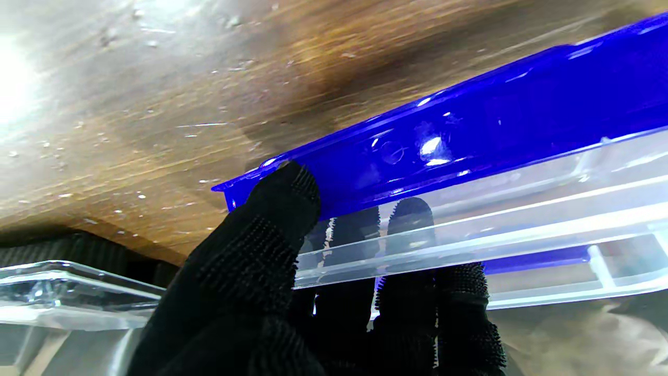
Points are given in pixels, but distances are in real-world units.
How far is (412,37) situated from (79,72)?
11.0 cm

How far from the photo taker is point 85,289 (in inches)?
8.17

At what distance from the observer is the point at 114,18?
3.12 inches

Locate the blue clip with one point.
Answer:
[470, 130]

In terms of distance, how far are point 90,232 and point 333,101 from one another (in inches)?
8.88

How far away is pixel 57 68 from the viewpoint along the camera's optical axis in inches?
3.64

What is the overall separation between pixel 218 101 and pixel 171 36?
26 mm

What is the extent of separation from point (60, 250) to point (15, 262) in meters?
0.041

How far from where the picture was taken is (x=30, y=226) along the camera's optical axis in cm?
20.8

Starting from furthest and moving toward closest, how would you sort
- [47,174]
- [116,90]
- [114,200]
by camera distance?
1. [114,200]
2. [47,174]
3. [116,90]

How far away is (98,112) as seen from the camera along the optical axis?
0.363 ft

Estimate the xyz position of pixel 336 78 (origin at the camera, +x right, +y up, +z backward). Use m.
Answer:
(0.003, 0.042, -0.099)

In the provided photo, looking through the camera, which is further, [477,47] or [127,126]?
[127,126]

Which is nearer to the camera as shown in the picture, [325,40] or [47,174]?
[325,40]

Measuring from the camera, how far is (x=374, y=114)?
104 millimetres

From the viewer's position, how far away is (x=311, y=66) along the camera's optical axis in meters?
0.094

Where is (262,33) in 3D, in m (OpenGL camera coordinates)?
(-0.019, 0.049, -0.084)

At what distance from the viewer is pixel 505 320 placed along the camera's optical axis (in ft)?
1.210
